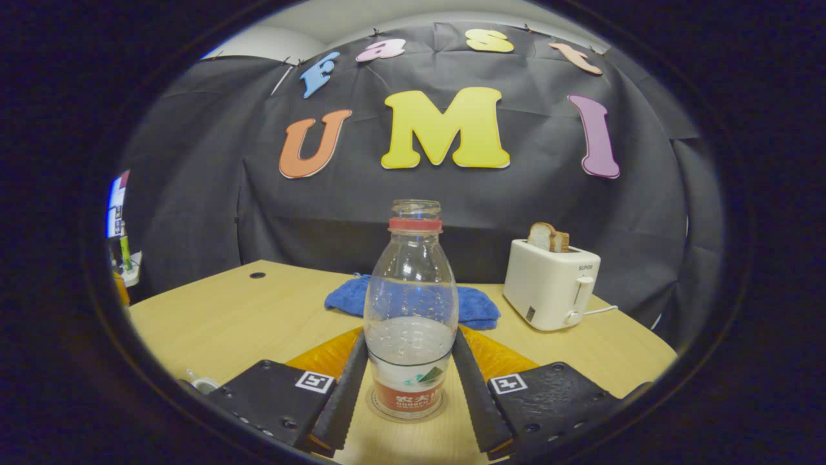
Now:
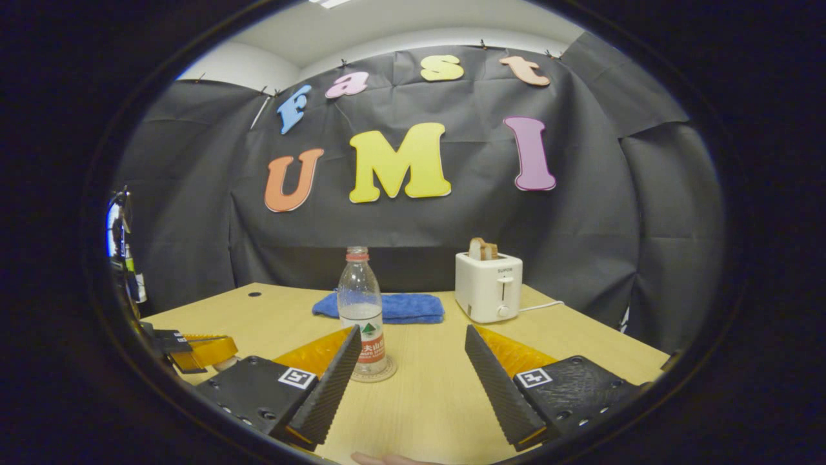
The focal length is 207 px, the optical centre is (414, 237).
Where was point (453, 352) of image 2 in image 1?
hidden
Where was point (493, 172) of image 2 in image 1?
[559, 148]
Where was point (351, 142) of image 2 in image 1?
[386, 101]
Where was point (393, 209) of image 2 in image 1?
[436, 179]
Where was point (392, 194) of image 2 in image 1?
[436, 160]
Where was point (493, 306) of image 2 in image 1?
[562, 311]
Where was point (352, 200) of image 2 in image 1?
[384, 165]
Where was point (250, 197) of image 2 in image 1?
[262, 162]
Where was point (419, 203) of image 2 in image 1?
[470, 175]
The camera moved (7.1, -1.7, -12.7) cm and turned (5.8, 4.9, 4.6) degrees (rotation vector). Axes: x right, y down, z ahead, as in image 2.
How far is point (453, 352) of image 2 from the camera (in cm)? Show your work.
In image 1: hidden, so can't triangulate
Estimated depth: about 30.5 cm
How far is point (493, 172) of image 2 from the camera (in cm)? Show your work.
In image 1: (559, 148)
Lens distortion: too large to triangulate
Estimated depth: about 56.9 cm
